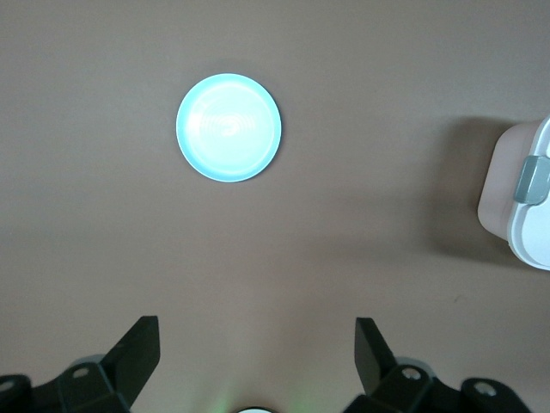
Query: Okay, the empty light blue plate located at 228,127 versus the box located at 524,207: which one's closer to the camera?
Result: the box
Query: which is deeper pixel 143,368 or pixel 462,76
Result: pixel 462,76
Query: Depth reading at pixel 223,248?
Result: approx. 64.1 cm
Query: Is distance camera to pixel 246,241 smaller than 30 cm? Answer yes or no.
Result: no
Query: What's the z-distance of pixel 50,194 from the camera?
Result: approx. 63.6 cm
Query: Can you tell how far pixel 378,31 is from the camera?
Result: approx. 56.0 cm
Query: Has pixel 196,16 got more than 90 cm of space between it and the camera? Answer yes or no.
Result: no
